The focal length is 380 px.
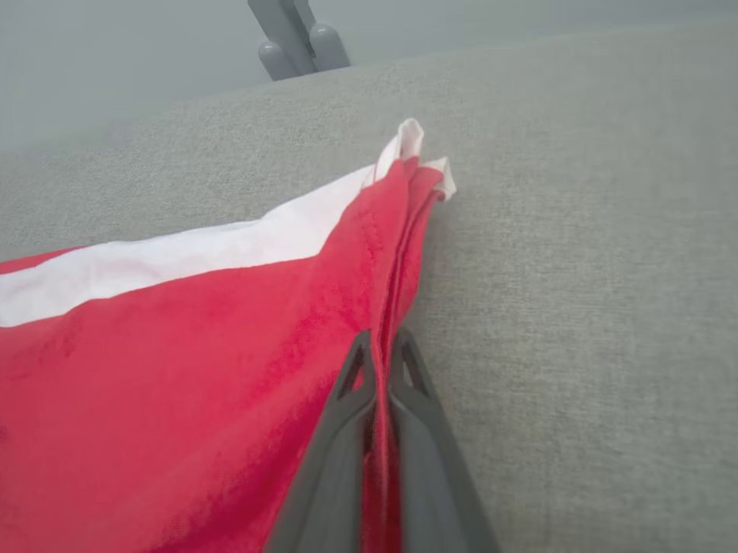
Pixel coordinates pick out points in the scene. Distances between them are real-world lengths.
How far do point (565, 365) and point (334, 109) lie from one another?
18.8 centimetres

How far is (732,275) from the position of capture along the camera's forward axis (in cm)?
12.0

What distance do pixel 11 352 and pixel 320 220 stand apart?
0.513 ft

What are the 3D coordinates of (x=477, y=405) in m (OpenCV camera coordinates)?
(0.036, 0.043, 0.126)

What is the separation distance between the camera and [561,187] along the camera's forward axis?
154 millimetres

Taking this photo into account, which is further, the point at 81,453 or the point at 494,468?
the point at 81,453

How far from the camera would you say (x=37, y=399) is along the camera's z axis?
160 millimetres

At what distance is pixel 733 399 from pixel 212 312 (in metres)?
0.179

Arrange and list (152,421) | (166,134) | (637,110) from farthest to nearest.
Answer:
(166,134) > (637,110) > (152,421)

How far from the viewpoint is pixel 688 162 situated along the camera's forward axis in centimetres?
14.4

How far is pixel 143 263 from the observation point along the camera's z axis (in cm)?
18.0

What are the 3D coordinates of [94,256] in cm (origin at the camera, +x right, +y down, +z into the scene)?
(-13.6, -1.0, 19.1)

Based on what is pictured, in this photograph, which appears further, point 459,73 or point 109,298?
point 459,73

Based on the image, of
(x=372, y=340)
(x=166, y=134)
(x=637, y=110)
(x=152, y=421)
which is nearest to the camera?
(x=372, y=340)

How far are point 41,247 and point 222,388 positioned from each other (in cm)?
20.8

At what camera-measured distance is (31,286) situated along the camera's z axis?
19.4 cm

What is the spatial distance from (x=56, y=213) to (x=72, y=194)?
0.058ft

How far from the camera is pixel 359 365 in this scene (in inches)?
3.53

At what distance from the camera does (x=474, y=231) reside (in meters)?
0.156

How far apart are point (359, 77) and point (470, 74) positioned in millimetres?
71

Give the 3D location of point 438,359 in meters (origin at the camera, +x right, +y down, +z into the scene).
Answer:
(0.025, 0.030, 0.136)

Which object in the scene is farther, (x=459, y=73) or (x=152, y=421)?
(x=459, y=73)

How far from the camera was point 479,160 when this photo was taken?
0.174m
